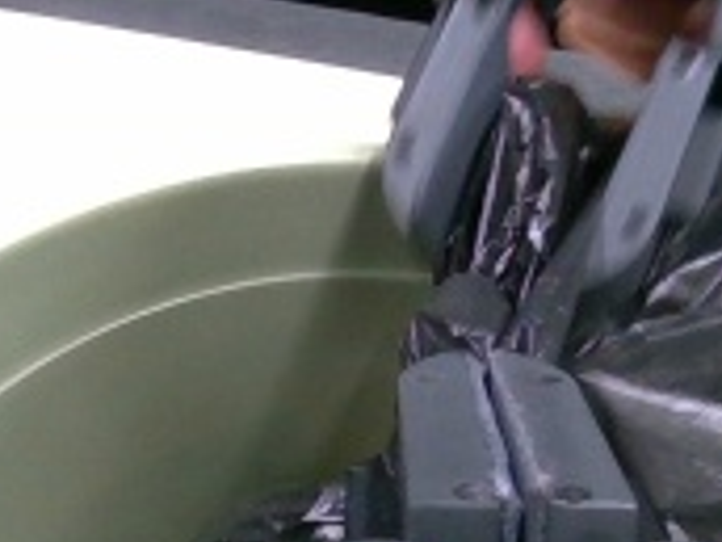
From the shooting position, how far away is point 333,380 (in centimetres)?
22.3

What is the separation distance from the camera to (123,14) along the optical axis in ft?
5.42

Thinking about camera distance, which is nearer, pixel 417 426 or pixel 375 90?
pixel 417 426

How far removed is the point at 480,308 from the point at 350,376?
0.08 metres

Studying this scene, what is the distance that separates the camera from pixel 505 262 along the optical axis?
0.496 ft

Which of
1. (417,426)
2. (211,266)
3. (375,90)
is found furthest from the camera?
(375,90)

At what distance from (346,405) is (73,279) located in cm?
7.5

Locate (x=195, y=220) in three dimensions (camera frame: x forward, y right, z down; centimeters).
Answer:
(19.3, -3.4, -1.0)

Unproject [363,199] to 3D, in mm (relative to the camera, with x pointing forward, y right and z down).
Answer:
(197, 1, -15)

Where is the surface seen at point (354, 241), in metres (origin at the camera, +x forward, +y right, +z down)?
(0.204, -0.001, -0.006)

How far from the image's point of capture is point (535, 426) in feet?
0.30

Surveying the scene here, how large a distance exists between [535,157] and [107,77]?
0.45 m

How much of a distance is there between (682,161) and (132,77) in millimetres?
468

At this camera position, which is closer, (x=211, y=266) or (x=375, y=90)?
(x=211, y=266)

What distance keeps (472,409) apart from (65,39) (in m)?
0.56

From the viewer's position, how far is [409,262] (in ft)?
0.68

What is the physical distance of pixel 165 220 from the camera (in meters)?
0.19

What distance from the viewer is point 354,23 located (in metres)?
1.59

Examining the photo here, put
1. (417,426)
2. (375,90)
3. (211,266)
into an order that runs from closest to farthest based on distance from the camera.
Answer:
(417,426) < (211,266) < (375,90)

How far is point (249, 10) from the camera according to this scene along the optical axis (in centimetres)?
160.6

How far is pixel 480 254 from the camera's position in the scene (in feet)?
0.51
